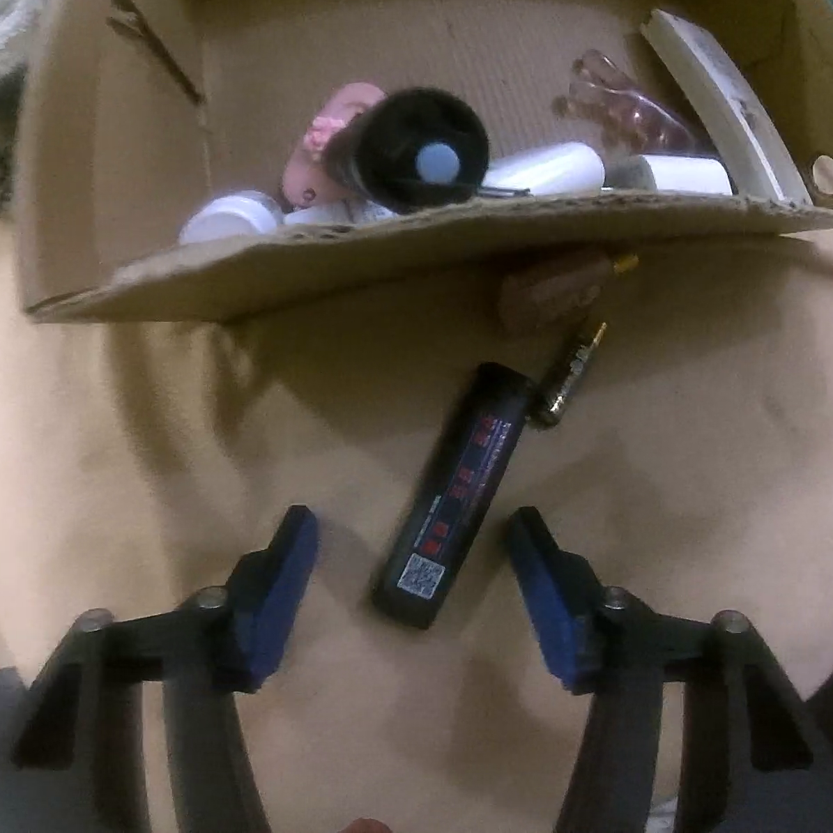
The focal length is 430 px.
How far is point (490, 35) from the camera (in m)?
0.133
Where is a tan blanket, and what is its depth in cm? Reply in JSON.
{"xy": [104, 485], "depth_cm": 12.1}
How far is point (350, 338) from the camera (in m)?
0.133
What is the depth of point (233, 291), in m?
0.076
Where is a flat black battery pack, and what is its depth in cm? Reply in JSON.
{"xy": [453, 502], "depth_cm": 11.5}
